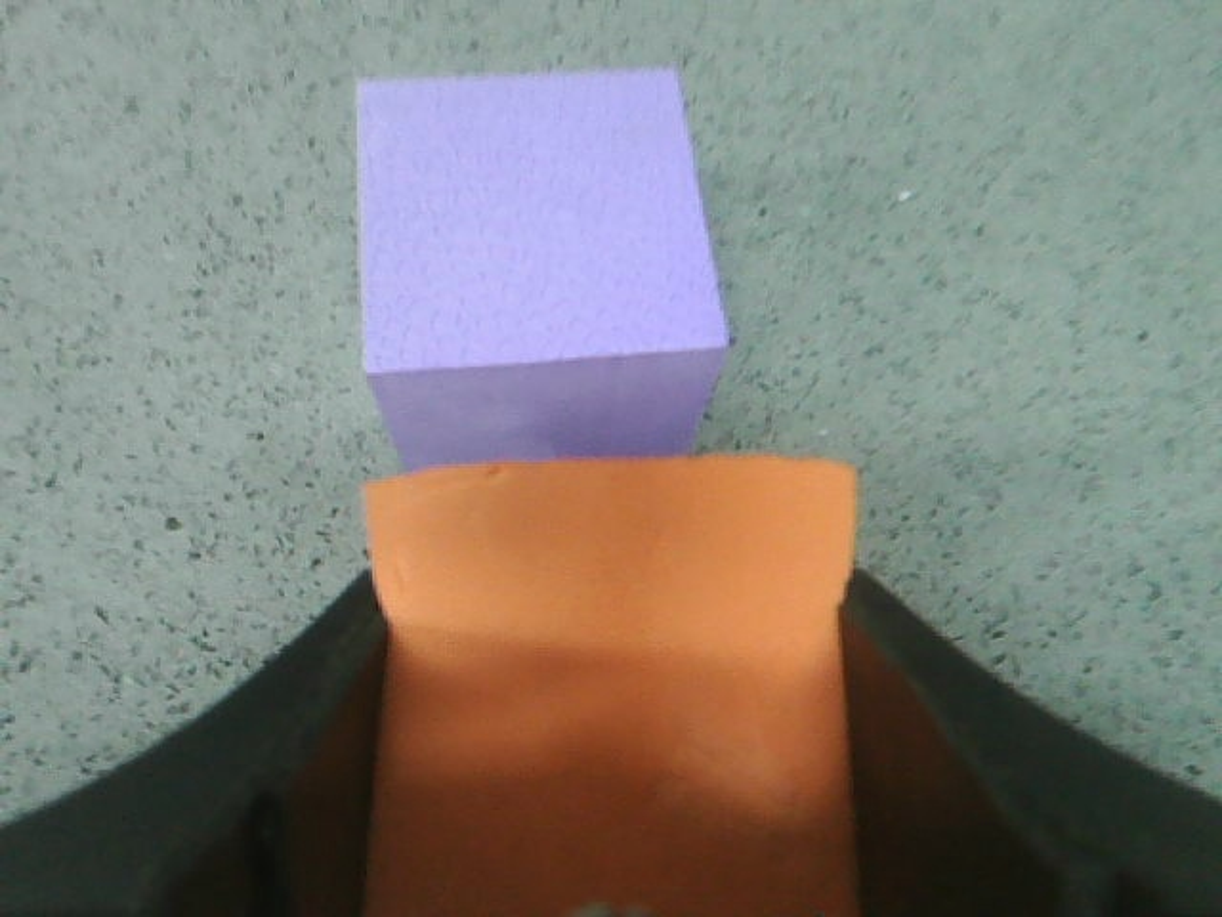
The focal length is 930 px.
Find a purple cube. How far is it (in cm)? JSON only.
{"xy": [545, 323], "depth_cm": 15.4}
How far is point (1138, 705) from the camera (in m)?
0.19
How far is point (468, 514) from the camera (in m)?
0.10
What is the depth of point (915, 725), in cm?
8.7
